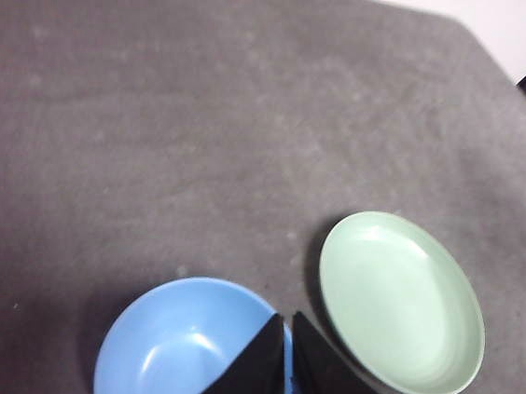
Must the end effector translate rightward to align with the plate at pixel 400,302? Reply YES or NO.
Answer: YES
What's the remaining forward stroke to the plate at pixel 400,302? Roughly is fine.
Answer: 11 inches or so.
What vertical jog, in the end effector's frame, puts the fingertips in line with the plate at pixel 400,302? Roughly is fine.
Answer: Move 7 inches down.
